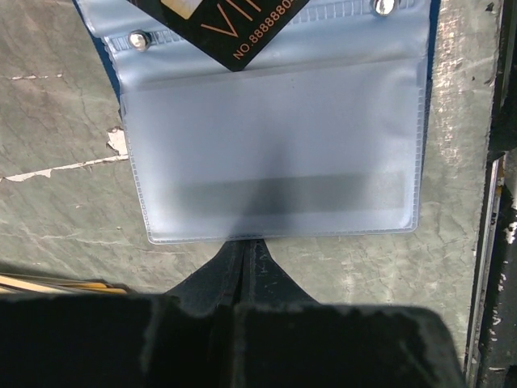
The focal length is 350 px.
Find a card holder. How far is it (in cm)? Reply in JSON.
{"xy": [277, 147], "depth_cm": 11.2}
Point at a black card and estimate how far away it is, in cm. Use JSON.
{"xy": [229, 27], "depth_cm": 9.6}
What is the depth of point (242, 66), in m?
0.103
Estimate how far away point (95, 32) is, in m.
0.100
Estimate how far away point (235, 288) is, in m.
0.084
